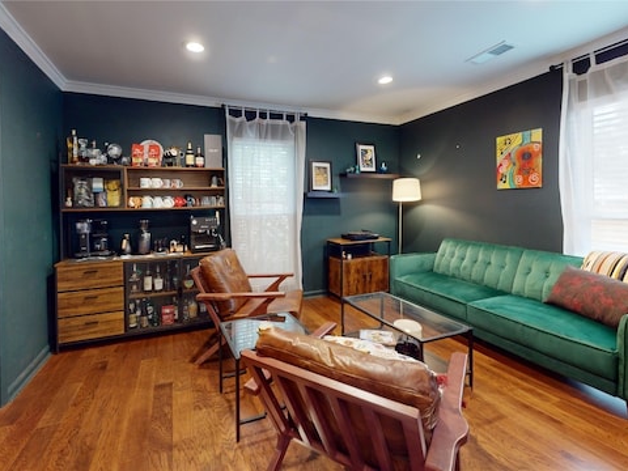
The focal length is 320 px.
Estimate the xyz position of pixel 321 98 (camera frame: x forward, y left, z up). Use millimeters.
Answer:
(3879, -60, 1626)

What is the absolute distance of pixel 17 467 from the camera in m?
1.46

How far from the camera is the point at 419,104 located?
4.30m

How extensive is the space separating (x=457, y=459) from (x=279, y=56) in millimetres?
2936

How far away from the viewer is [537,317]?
248cm

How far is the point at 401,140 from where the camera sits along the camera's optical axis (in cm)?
496

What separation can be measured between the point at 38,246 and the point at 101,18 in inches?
71.2

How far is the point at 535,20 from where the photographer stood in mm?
2438

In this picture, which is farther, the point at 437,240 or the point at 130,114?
the point at 437,240

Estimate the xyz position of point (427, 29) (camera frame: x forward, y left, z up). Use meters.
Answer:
(2.48, -0.82, 1.52)

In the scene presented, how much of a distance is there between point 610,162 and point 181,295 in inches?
153

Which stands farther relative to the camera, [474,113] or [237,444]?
[474,113]

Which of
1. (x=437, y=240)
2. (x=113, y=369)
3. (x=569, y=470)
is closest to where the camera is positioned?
(x=569, y=470)

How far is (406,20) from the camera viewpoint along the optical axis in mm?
2346

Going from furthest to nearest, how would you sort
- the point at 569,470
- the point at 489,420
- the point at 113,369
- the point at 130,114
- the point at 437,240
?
the point at 437,240 → the point at 130,114 → the point at 113,369 → the point at 489,420 → the point at 569,470

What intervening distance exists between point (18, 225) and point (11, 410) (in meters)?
1.21

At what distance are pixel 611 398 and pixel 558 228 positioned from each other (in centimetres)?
150

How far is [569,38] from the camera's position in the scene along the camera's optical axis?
2731mm

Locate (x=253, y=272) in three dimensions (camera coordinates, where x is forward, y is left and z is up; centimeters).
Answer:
(394, 77, -46)

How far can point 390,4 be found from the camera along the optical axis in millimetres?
2151

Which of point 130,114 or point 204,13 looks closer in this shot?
point 204,13

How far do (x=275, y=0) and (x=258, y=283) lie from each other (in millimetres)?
2863

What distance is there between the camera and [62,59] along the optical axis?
2.61m
